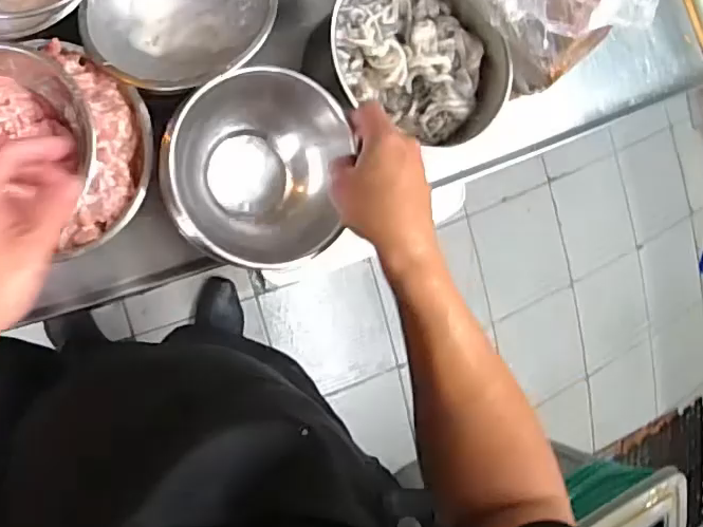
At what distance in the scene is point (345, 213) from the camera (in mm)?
524

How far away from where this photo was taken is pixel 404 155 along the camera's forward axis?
0.522 m

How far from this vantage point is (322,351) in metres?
1.730

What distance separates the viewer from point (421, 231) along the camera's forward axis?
50.9 centimetres

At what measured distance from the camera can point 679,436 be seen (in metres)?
2.354

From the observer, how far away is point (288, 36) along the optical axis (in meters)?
0.705

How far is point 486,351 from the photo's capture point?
503 mm
